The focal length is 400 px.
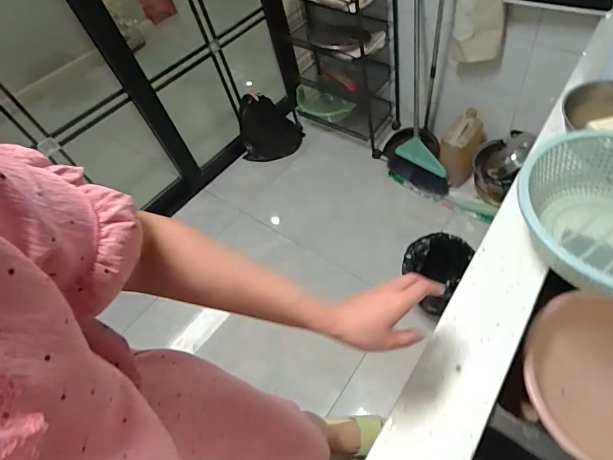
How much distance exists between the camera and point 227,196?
1.866m

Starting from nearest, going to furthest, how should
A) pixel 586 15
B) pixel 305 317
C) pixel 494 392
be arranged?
pixel 305 317 → pixel 494 392 → pixel 586 15

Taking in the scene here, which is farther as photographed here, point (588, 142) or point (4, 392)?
point (588, 142)

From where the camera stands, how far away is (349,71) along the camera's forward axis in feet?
6.385

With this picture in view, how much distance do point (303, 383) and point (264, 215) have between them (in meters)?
0.739

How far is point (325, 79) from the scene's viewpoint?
1.982 meters

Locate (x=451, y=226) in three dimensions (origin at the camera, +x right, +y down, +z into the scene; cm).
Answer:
(60.3, -1.6, 158.5)

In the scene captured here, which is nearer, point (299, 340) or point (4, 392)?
point (4, 392)

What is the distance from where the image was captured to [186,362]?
1.883ft

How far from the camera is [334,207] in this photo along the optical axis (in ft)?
5.833

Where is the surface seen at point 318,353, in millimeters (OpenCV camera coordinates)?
(53, 395, 1376)

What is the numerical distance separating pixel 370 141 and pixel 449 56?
609 millimetres

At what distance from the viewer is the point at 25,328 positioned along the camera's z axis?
251 millimetres

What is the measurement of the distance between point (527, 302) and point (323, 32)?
149.8 centimetres

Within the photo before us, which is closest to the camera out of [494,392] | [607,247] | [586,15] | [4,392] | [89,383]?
[4,392]

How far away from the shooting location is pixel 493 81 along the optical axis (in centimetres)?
142.5

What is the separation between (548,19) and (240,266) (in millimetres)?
1282

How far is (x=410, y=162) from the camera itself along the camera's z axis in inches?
69.33

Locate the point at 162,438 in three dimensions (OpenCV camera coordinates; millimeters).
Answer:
(-107, 159, 353)

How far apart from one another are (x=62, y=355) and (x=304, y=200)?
1579 mm

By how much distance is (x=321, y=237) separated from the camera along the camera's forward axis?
1.717 meters

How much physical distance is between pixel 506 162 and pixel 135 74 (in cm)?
140.1

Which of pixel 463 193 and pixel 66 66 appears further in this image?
pixel 66 66
